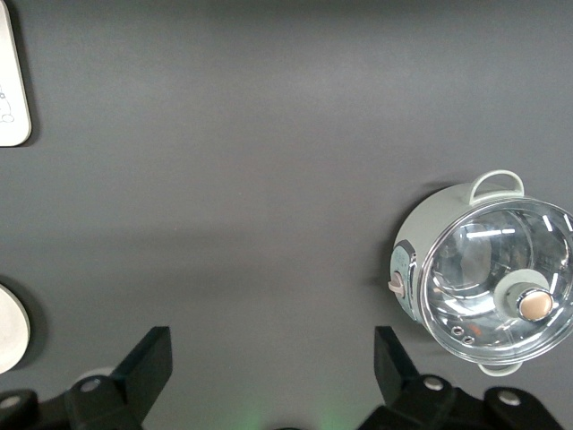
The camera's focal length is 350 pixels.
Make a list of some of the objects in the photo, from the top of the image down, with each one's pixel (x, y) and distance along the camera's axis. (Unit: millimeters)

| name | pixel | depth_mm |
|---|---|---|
| white electric cooking pot | [484, 265] | 553 |
| white round object | [14, 323] | 599 |

